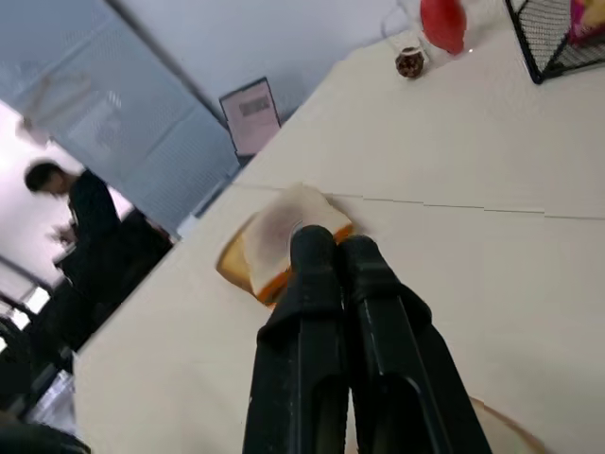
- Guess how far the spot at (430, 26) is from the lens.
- 42.8 centimeters
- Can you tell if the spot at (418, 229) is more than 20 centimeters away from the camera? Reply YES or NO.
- YES
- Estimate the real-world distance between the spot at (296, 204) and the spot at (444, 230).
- 16.6 centimeters
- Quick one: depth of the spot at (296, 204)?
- 39.7 centimeters
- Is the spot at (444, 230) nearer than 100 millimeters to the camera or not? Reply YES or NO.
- NO
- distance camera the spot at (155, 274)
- 62.3 centimeters
